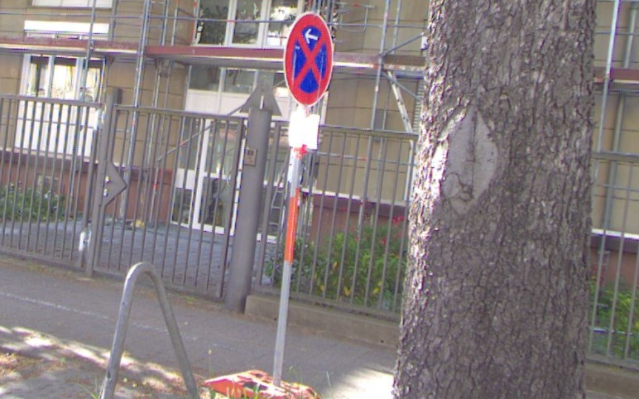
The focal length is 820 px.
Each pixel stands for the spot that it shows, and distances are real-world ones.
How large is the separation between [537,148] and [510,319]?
25.3 inches

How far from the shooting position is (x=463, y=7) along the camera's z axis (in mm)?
3497

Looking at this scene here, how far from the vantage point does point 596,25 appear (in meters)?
3.49

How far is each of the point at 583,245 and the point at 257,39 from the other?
12.5m

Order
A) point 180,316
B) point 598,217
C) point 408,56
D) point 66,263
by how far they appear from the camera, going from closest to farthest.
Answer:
point 598,217 < point 180,316 < point 66,263 < point 408,56

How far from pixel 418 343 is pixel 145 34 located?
855cm

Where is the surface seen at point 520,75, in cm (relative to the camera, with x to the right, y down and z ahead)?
(75, -47, 340)

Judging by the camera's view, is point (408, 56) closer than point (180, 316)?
No

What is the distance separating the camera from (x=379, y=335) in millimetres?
8032

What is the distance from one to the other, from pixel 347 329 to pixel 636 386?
2.38 meters

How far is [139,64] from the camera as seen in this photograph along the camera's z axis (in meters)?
15.5

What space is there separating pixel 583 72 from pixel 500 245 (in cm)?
72

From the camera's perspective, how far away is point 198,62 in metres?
14.6

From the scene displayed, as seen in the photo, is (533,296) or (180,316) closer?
(533,296)

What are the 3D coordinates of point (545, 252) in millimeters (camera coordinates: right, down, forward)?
(842, 195, 3420)

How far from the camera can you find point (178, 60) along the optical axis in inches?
575

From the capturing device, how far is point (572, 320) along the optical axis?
11.4ft

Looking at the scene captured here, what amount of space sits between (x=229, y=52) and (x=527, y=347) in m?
11.0

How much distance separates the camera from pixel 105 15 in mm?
15798

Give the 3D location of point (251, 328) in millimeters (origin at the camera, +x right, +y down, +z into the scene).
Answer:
(-668, 1181, 7874)

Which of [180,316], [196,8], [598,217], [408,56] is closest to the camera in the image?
[598,217]

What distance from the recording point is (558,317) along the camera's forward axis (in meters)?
3.44

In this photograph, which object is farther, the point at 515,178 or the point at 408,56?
the point at 408,56
